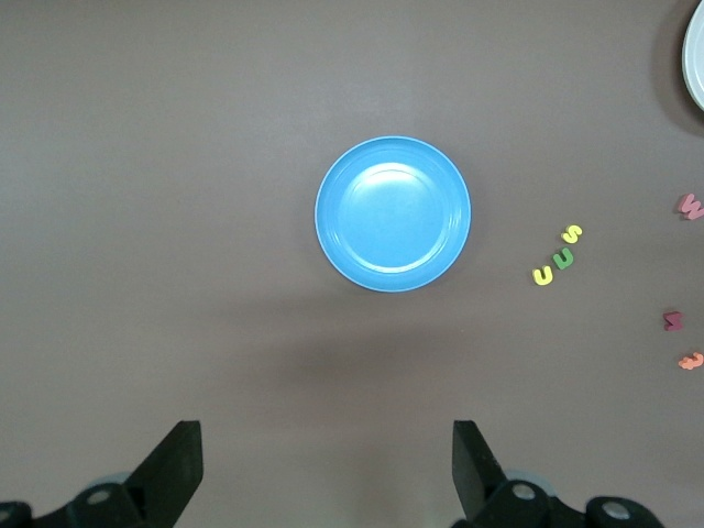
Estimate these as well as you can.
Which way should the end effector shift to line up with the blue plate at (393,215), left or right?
Right.
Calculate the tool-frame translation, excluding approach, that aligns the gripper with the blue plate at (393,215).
5.9 centimeters to the right / 9.8 centimeters up.
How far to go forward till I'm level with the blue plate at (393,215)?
40.5 centimeters.
